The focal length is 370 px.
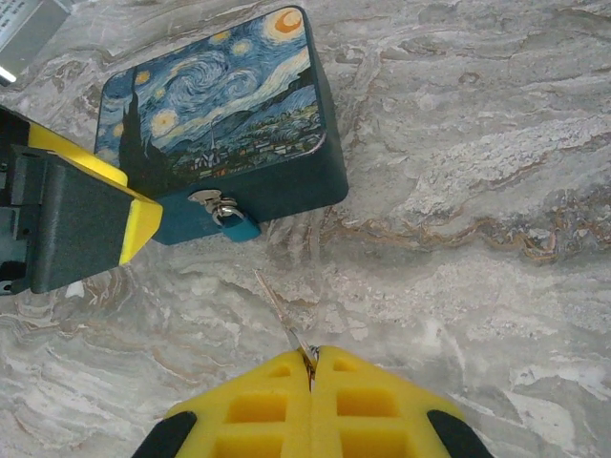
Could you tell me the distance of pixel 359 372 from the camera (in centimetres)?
7.9

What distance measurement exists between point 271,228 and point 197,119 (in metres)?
0.096

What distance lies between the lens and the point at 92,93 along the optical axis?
430 mm

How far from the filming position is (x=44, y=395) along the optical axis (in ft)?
0.991

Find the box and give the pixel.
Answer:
[221,104]

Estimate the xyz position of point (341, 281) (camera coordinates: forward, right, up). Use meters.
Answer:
(0.260, 0.024, -0.036)

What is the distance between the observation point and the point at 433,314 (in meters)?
0.234

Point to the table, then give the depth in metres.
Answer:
(477, 143), 0.265 metres

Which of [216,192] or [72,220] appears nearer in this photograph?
[72,220]

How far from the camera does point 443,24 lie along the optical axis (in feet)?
1.022

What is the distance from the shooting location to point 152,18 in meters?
0.446

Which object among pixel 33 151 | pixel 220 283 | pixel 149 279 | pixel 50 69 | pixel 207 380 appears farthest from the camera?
pixel 50 69

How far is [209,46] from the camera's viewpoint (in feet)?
0.903

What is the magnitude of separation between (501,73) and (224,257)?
25.4cm

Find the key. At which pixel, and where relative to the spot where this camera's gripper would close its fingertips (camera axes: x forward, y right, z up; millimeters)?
[292, 334], offset (164, -11, -37)

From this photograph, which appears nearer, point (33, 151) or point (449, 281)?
point (33, 151)

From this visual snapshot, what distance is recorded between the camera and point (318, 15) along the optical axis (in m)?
0.360

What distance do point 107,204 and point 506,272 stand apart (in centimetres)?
22.6

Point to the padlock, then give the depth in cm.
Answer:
[241, 226], 27.7 cm

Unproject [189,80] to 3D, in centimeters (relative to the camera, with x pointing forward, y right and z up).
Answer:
(26.9, -8.5, 10.8)

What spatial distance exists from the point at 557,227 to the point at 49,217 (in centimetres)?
27.3
